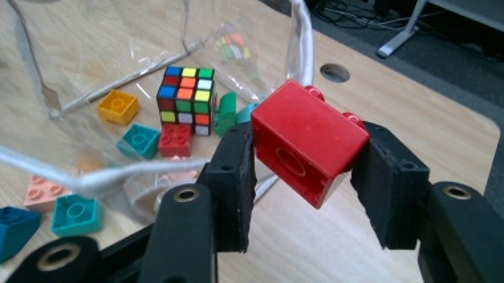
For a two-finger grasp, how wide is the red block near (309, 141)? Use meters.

~0.033 m

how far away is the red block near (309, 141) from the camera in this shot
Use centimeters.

~8.7 cm

